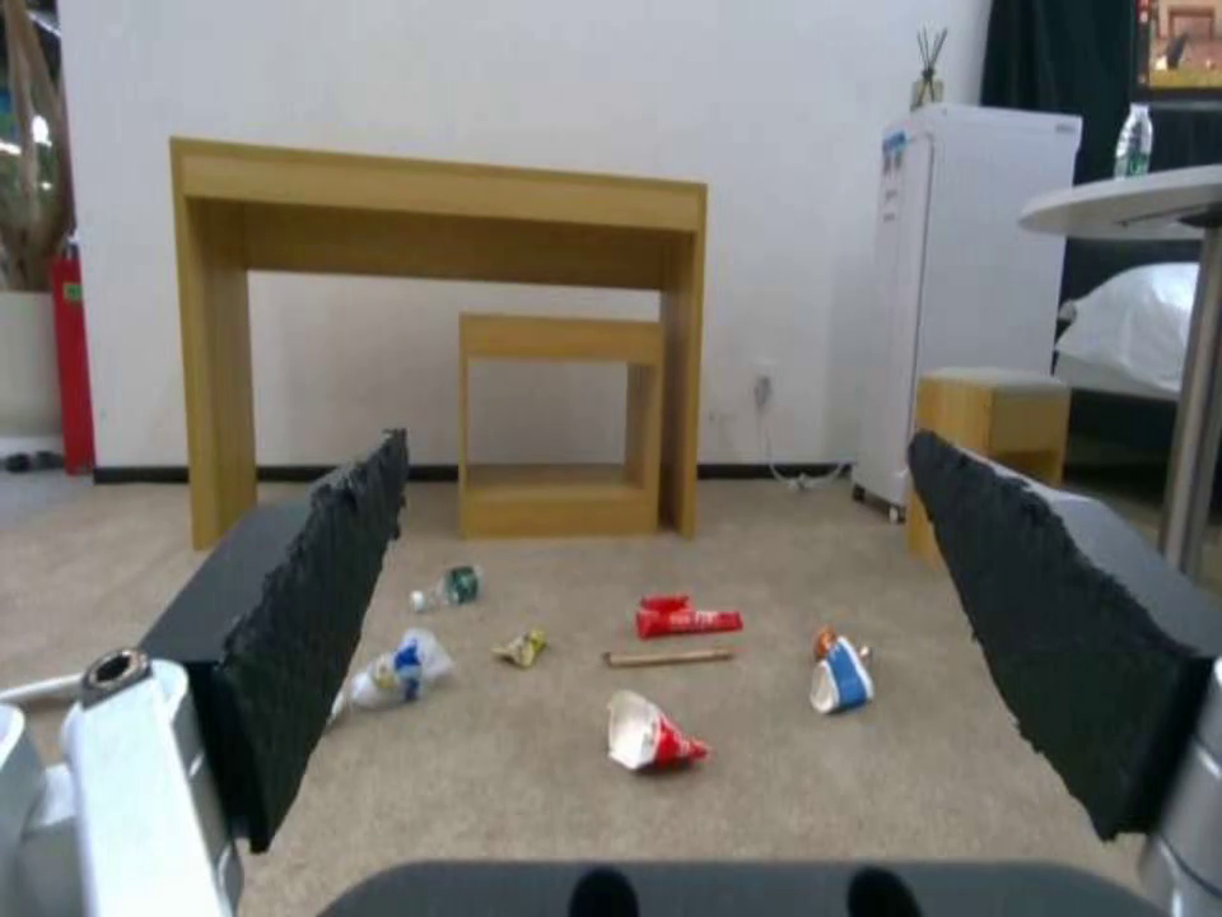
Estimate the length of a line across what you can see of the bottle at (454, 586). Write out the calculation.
Real span ~ 15.6 cm
Edges: (410, 595), (481, 581)
Span in pixels = sqrt((481 - 410)**2 + (595 - 581)**2) = 72 px
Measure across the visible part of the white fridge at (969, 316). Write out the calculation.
Real span ~ 61.0 cm
Edges: (870, 307), (1055, 325)
Span in pixels = sqrt((1055 - 870)**2 + (325 - 307)**2) = 186 px
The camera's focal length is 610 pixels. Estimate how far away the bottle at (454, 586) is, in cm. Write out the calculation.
Distance from the camera = focal length * real span / span in pixels = 610 * 15.6 / 72 = 132.2 cm
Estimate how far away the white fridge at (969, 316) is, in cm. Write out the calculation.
Distance from the camera = focal length * real span / span in pixels = 610 * 61.0 / 186 = 200.1 cm
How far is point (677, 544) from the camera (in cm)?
180.5
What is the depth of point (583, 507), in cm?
180.6
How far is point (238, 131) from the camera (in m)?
2.058
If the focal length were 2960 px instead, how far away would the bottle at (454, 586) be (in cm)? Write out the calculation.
Distance from the camera = focal length * real span / span in pixels = 2960 * 15.6 / 72 = 641.3 cm
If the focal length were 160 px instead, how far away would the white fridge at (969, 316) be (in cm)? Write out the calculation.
Distance from the camera = focal length * real span / span in pixels = 160 * 61.0 / 186 = 52.5 cm
